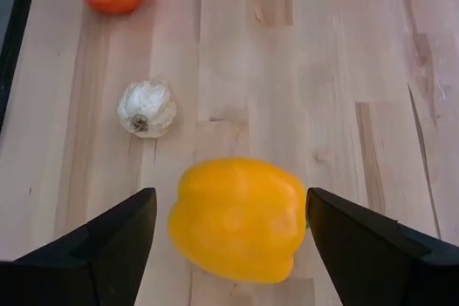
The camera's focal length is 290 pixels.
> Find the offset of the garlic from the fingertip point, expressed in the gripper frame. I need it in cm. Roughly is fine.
6 cm to the left / 2 cm up / 11 cm forward
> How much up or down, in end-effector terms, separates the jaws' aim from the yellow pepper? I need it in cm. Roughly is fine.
3 cm down
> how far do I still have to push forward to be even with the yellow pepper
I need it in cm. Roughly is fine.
3 cm
